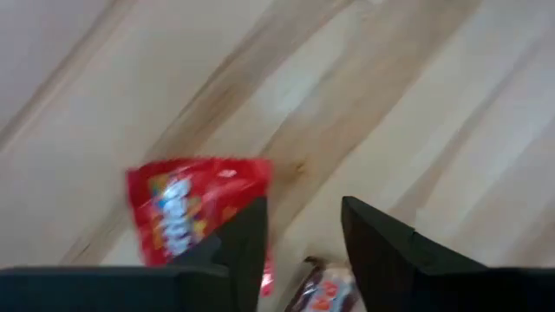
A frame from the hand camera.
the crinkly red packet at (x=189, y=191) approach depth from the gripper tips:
3.1 centimeters
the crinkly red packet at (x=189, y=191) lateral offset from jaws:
5.6 centimeters left
